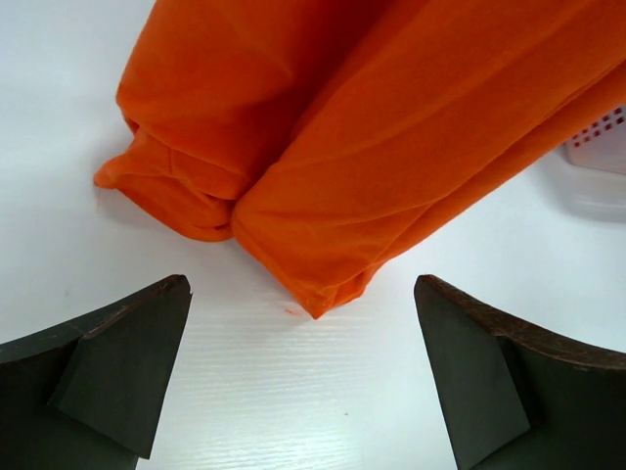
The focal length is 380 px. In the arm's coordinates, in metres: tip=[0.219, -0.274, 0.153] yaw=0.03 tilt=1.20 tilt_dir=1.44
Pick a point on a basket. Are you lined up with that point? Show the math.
Basket: pixel (599, 147)
Where the gripper would land, going straight down: (232, 314)
Gap right in the picture ≈ 0.385 m
Gap up in the picture ≈ 0.189 m
Picture right, in the arm's axes = (cos(yaw), sin(yaw)) = (cos(0.03), sin(0.03)) = (1.000, 0.030)
Picture up, in the arm's axes = (-sin(yaw), cos(yaw)) = (-0.030, 1.000)
Move = gap right × picture right + gap up × picture up = 0.385 × (1.000, 0.030) + 0.189 × (-0.030, 1.000) = (0.379, 0.201) m
Target = tip + move = (0.219, -0.274) + (0.379, 0.201) = (0.598, -0.073) m
Distance to move = √(0.379² + 0.201²) = 0.429 m
Lined up (within 0.02 m)? 0.429 ≥ 0.02, so no
